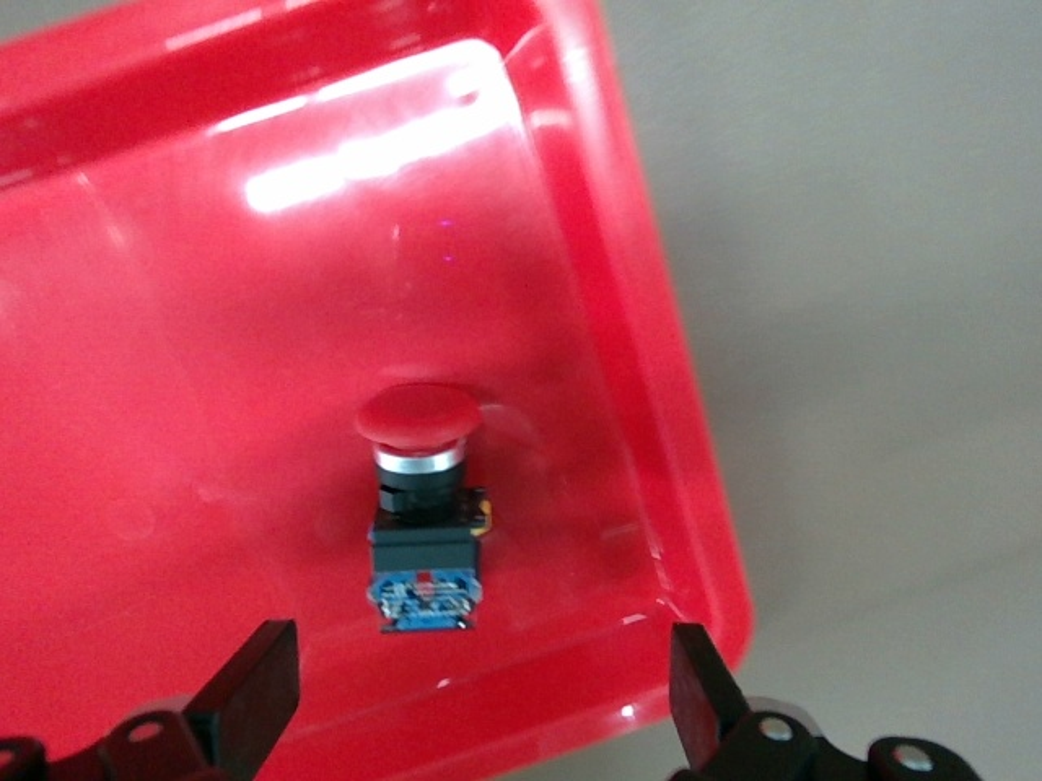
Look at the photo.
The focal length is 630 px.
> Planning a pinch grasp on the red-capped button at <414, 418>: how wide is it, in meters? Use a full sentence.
Side to side, the width of the red-capped button at <414, 418> is about 0.040 meters.
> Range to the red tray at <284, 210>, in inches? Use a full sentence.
Looking through the camera, the red tray at <284, 210> is about 7.7 inches away.
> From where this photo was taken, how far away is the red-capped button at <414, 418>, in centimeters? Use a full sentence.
In this image, the depth of the red-capped button at <414, 418> is roughly 20.2 centimeters.
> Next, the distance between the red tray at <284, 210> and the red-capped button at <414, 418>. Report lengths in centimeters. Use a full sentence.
The vector from the red tray at <284, 210> to the red-capped button at <414, 418> has a length of 7.6 centimeters.
